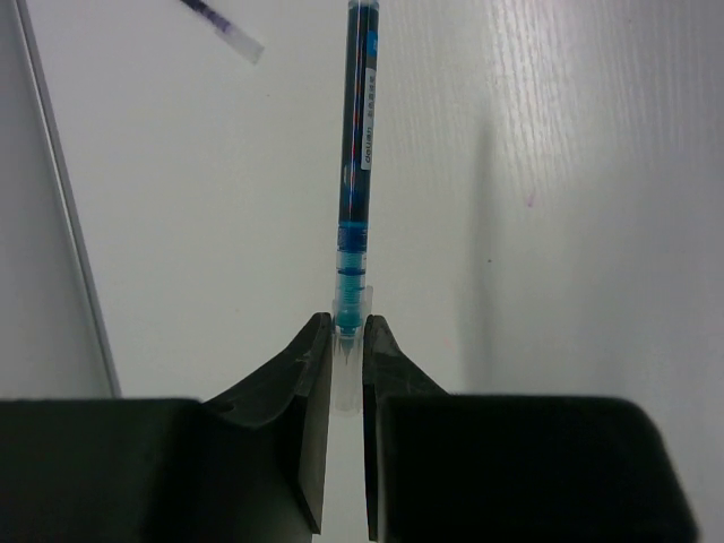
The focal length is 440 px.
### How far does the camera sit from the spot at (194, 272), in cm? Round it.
That's 39 centimeters.

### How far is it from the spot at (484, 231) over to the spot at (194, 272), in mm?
256 millimeters

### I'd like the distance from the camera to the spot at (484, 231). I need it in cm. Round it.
It's 29 centimeters away.

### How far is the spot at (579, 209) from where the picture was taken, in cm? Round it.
Estimated at 26 centimeters.

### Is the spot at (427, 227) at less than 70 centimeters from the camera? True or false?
True.

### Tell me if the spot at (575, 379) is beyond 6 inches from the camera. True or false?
True.

